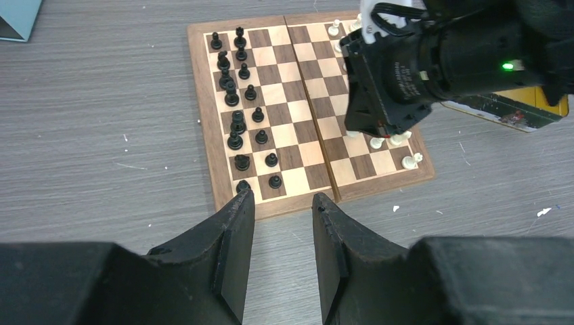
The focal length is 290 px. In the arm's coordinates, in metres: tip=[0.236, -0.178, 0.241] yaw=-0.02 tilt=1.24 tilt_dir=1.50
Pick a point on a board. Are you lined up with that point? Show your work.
Board: pixel (288, 124)
Where the gripper would land if it went straight down: (254, 243)
Offset right in the image ≈ 0.035 m
Offset up in the image ≈ 0.148 m
Image right, in the arm's axes = (cos(yaw), sin(yaw)) = (cos(-0.02), sin(-0.02)) = (1.000, -0.020)
Image up, in the arm's axes = (-sin(yaw), cos(yaw)) = (0.020, 1.000)
Move = offset right * image right + offset up * image up = 0.035 * (1.000, -0.020) + 0.148 * (0.020, 1.000) = (0.038, 0.147) m
Goal = tip + move = (0.236, -0.178) + (0.038, 0.147) = (0.274, -0.031) m
Distance to move = sqrt(0.038^2 + 0.147^2) = 0.152 m
Lined up (within 0.02 m)? 0.152 >= 0.02, so no
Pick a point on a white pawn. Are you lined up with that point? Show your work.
White pawn: pixel (409, 162)
Where the gripper would land if it went straight down: (254, 243)
Offset right in the image ≈ 0.198 m
Offset up in the image ≈ 0.103 m
Image right, in the arm's axes = (cos(yaw), sin(yaw)) = (cos(-0.02), sin(-0.02)) = (1.000, -0.020)
Image up, in the arm's axes = (-sin(yaw), cos(yaw)) = (0.020, 1.000)
Move = offset right * image right + offset up * image up = 0.198 * (1.000, -0.020) + 0.103 * (0.020, 1.000) = (0.200, 0.099) m
Goal = tip + move = (0.236, -0.178) + (0.200, 0.099) = (0.436, -0.079) m
Distance to move = sqrt(0.200^2 + 0.099^2) = 0.223 m
Lined up (within 0.02 m)? 0.223 >= 0.02, so no
